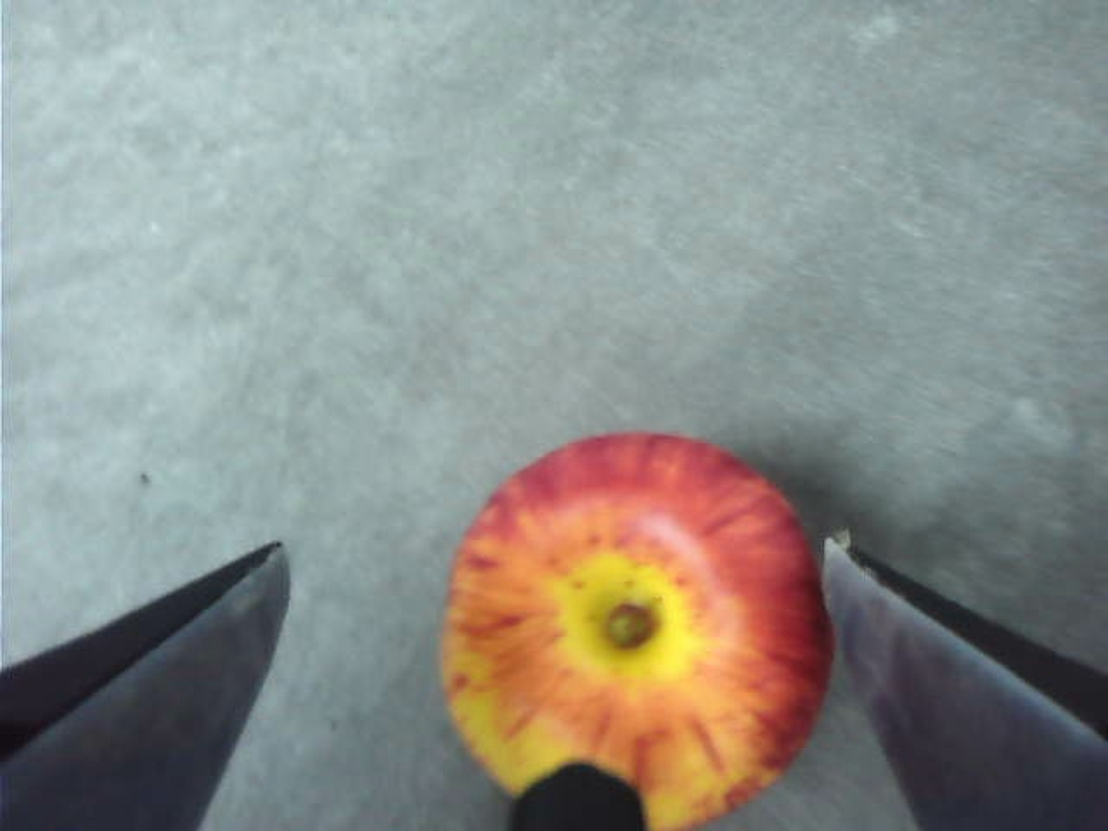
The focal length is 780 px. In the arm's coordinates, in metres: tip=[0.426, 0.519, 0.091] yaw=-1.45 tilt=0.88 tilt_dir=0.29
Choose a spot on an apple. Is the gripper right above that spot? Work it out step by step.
Apple: pixel (634, 624)
Spot straight below the gripper: (567, 564)
Offset right in the picture ≈ 0.011 m
Offset up in the picture ≈ -0.011 m
Picture right, in the arm's axes = (cos(yaw), sin(yaw)) = (cos(-1.45), sin(-1.45)) = (0.121, -0.993)
Picture up, in the arm's axes = (-sin(yaw), cos(yaw)) = (0.993, 0.121)
Move = offset right × picture right + offset up × picture up = 0.011 × (0.121, -0.993) + (-0.011) × (0.993, 0.121) = (-0.010, -0.012) m
Target = tip + move = (0.426, 0.519) + (-0.010, -0.012) = (0.416, 0.507) m
Length of the move = √((-0.010)² + (-0.012)²) = 0.016 m
Lined up (within 0.02 m)? 0.016 < 0.02, so yes
